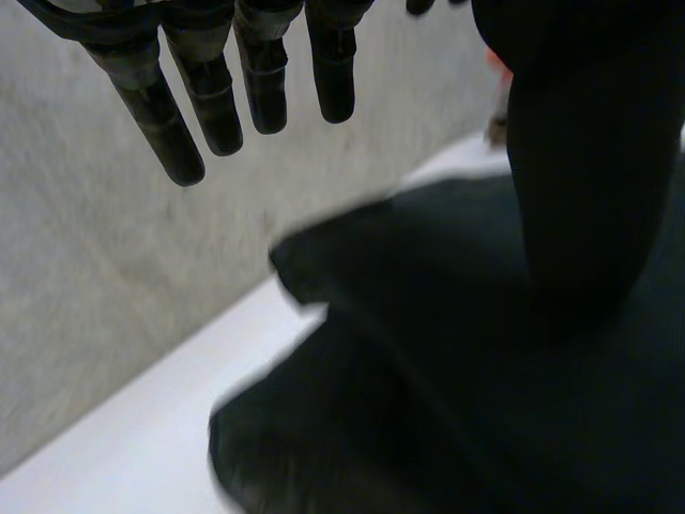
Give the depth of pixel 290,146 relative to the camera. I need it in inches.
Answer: 25.4 inches
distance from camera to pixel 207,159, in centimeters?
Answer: 56.7 centimeters
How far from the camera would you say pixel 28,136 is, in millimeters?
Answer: 456 millimeters
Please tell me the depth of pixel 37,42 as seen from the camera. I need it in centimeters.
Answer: 46.5 centimeters
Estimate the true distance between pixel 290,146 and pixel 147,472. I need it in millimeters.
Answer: 485 millimeters
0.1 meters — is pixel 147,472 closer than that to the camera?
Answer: no
